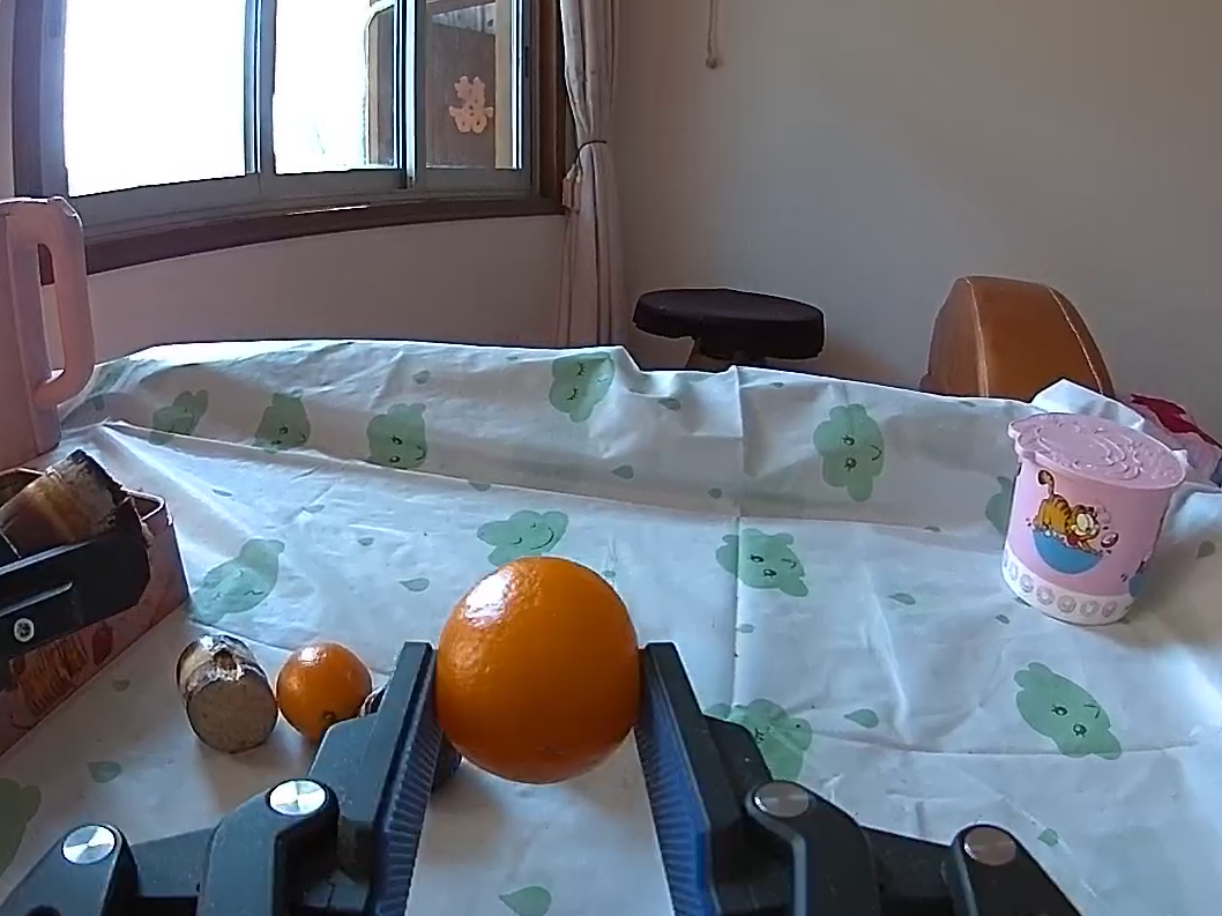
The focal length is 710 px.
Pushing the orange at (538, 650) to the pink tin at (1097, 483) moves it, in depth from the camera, farther
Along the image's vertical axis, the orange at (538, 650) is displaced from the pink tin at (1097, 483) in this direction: down.
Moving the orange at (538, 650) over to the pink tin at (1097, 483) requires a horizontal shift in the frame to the right.
